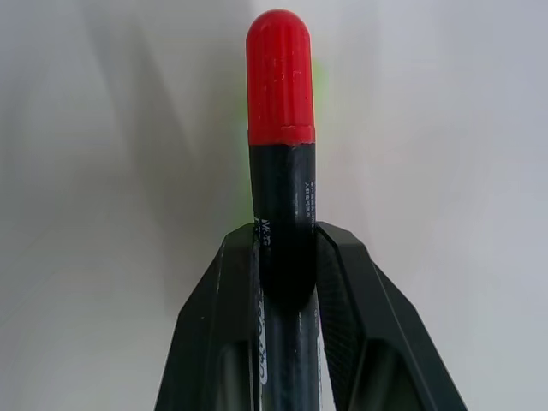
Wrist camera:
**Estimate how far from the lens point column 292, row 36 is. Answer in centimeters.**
8.3 centimeters

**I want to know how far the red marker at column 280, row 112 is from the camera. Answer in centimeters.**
8.3 centimeters

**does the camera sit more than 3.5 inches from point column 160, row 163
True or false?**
true

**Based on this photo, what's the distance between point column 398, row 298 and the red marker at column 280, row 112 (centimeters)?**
5.0 centimeters

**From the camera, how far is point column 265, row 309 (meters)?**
0.089 meters

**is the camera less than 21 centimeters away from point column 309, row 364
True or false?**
true

